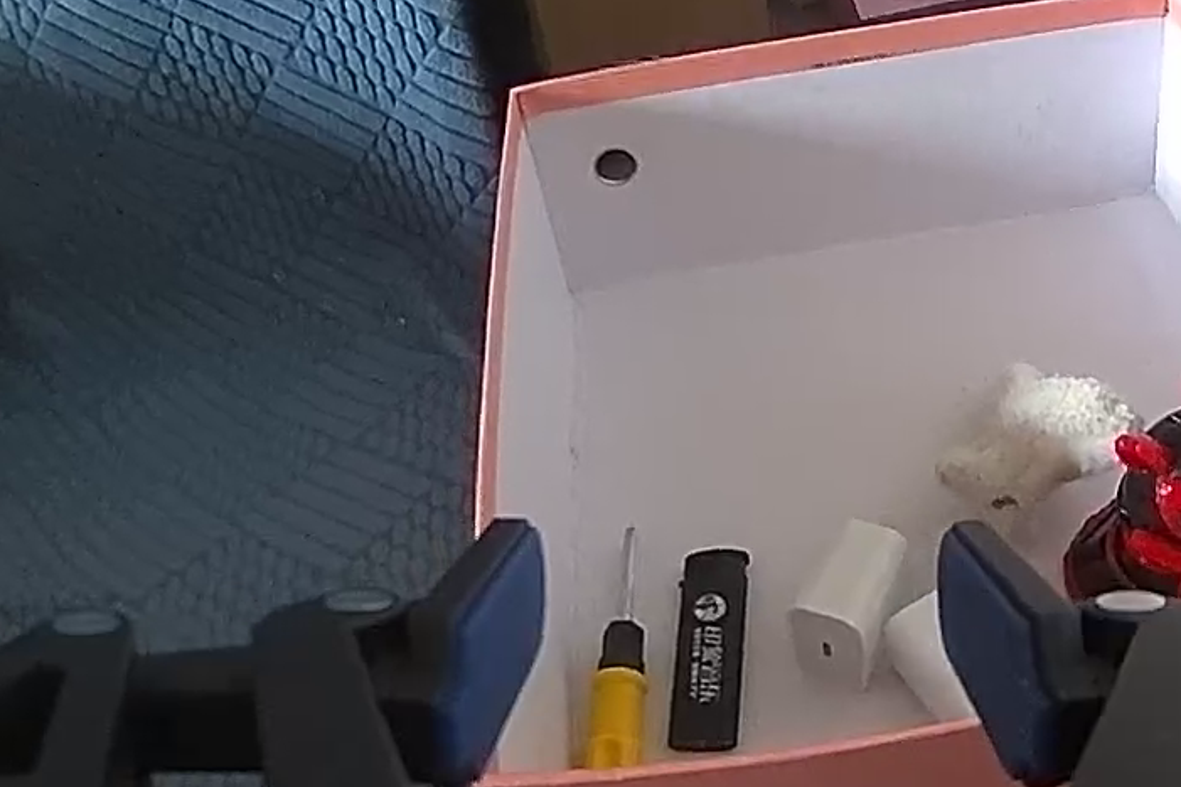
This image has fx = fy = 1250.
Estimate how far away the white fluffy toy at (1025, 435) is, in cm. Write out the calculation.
Real span ≈ 4.4 cm
Edges: (986, 402), (1076, 479)
Span in the image = √((1076 − 986)² + (479 − 402)²) = 118 px
Depth = focal length × real span / span in the image = 1250 × 4.4 / 118 = 46.6 cm
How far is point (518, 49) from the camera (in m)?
0.554
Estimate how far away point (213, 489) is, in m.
0.536
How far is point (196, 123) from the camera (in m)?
0.588
